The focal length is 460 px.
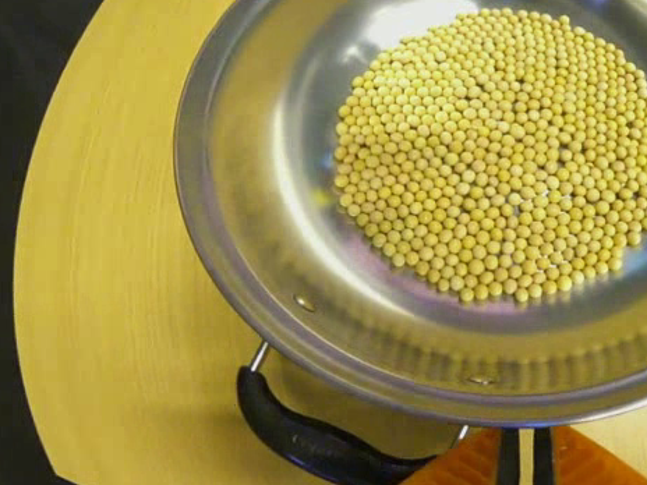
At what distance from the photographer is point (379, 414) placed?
0.193 metres

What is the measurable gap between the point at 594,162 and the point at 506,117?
0.046 metres

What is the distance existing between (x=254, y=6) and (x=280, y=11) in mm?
15

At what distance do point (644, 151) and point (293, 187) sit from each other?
0.519 ft

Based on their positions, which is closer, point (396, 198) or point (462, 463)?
point (462, 463)

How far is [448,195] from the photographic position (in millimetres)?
185

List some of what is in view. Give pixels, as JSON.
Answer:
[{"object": "wooden table", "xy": [108, 244]}]

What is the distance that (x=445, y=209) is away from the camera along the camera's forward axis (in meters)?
0.184

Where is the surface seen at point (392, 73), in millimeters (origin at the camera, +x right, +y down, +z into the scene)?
(28, -93, 206)

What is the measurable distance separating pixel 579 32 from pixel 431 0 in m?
0.080

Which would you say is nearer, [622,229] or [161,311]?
[622,229]

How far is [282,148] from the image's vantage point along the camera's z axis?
0.199 m

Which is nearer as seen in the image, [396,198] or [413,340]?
[413,340]

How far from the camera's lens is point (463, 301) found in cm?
17.0

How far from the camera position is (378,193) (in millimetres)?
195

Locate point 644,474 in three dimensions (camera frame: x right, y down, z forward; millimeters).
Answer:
(135, 133, 149)

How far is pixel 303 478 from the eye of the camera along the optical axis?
20.1cm

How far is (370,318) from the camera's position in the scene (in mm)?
167
